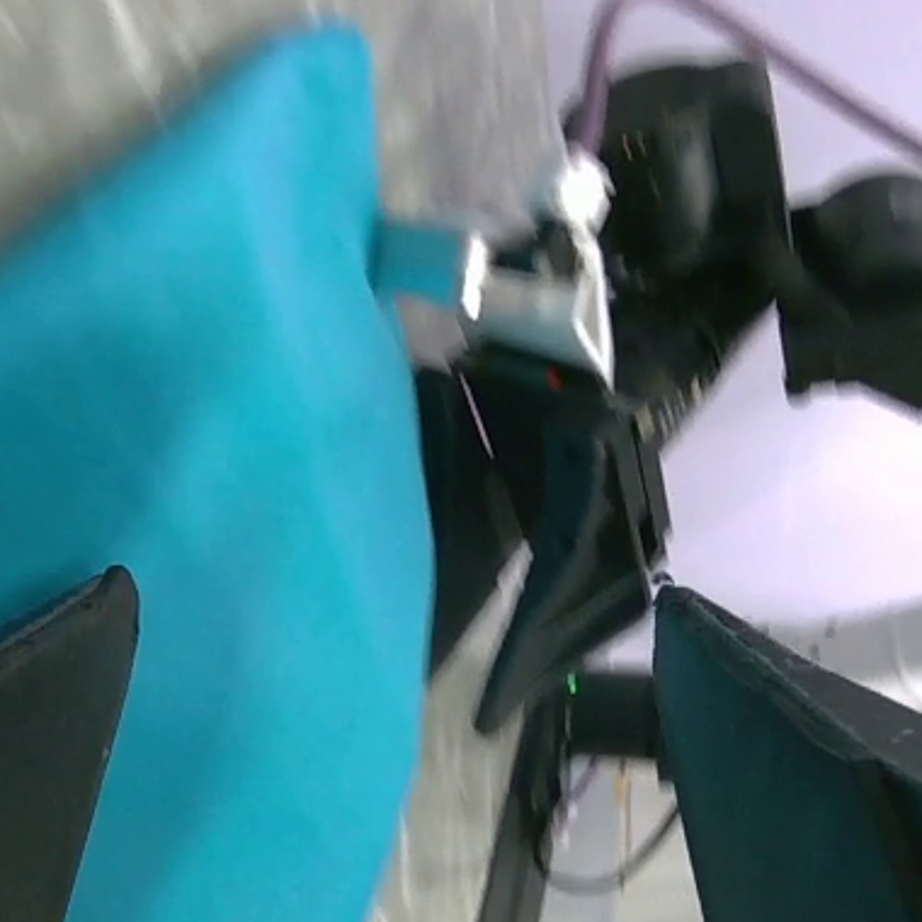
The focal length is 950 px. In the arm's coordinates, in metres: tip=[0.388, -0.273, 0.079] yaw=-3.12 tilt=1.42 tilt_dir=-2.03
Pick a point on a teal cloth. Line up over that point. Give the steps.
Teal cloth: pixel (144, 510)
Going straight down, the gripper lands at: (125, 604)
Offset right in the picture ≈ 0.004 m
Offset up in the picture ≈ 0.017 m
Picture right, in the arm's axes = (cos(yaw), sin(yaw)) = (cos(-3.12), sin(-3.12)) = (-1.000, -0.022)
Picture up, in the arm's axes = (-sin(yaw), cos(yaw)) = (0.022, -1.000)
Move = offset right × picture right + offset up × picture up = 0.004 × (-1.000, -0.022) + 0.017 × (0.022, -1.000) = (-0.004, -0.017) m
New position = tip + move = (0.388, -0.273) + (-0.004, -0.017) = (0.384, -0.290) m
Length of the move = √((-0.004)² + (-0.017)²) = 0.017 m
Lined up to begin with (within 0.02 m)? 0.017 < 0.02, so yes
